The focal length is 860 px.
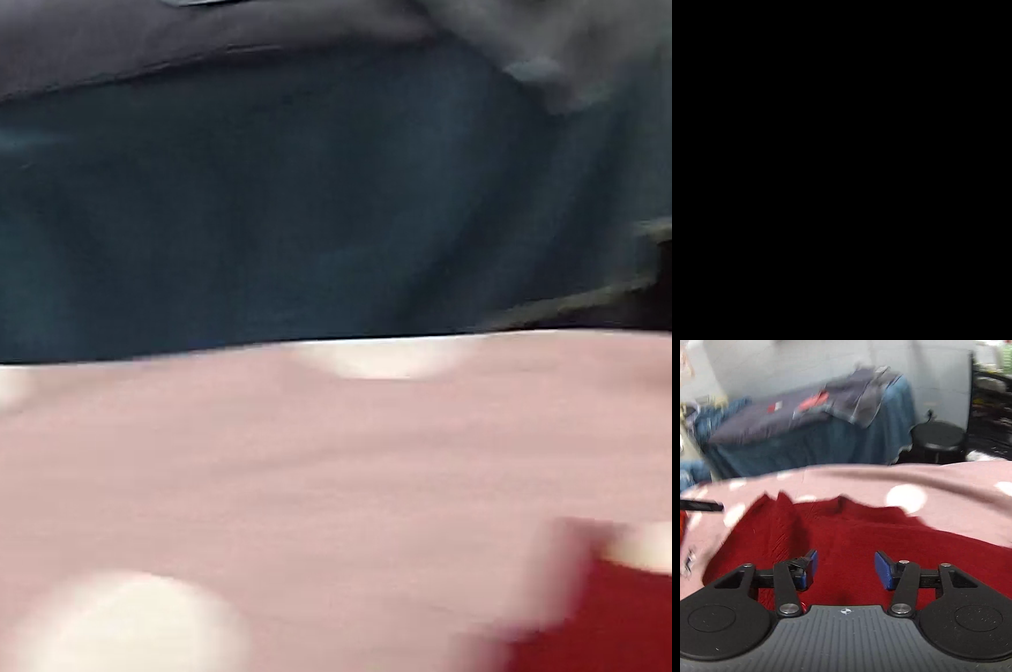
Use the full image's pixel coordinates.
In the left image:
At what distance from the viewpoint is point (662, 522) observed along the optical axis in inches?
11.50

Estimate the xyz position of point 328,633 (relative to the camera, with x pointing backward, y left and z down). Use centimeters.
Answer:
(-26.2, 0.1, 9.3)

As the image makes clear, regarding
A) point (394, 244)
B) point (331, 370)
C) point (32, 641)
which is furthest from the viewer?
point (394, 244)

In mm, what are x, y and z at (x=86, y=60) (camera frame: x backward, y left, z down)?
(-646, 189, -226)

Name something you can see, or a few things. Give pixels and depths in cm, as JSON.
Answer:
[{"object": "bed", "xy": [71, 209], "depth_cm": 75.7}]

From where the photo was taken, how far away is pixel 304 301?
78.3 cm

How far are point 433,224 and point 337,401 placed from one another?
1.306 ft

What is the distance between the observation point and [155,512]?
0.299 metres

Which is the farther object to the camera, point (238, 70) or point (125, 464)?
point (238, 70)

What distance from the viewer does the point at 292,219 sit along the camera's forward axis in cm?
72.1

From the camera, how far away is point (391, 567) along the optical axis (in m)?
0.281

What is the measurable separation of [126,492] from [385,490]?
95 millimetres

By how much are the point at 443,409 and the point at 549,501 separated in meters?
0.059

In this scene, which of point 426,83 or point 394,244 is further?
point 394,244

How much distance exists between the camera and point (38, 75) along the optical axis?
2.183 feet

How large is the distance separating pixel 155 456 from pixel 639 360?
0.204 m

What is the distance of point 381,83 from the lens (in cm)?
61.9

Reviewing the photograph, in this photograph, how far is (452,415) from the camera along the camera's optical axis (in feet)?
1.101
